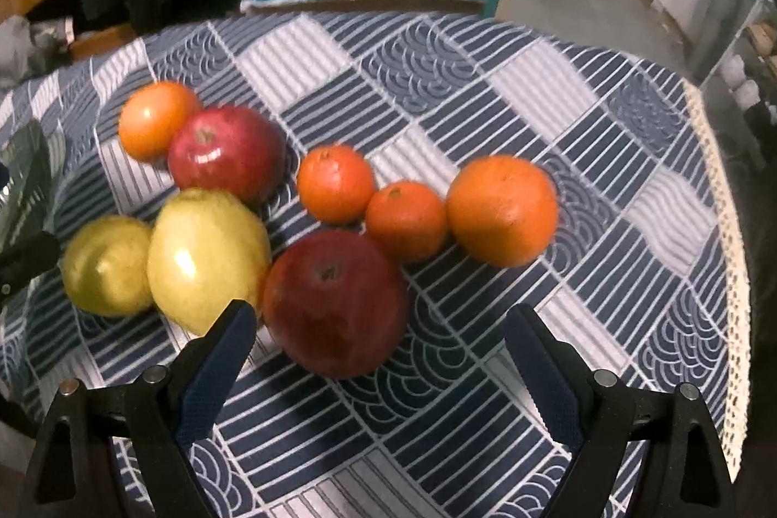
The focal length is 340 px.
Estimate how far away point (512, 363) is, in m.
0.17
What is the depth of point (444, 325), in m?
0.18
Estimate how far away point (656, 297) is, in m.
0.17
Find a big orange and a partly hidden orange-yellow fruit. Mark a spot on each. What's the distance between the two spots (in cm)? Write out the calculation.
Big orange: pixel (157, 112), depth ≈ 17.7 cm
Partly hidden orange-yellow fruit: pixel (333, 181), depth ≈ 17.8 cm
Gap in the image plane ≈ 12.8 cm
Depth gap = 17.8 − 17.7 = 0.1 cm
Distance = √(gap in the image plane² + depth gap²) = √(12.8² + 0.1²) = 12.8 cm
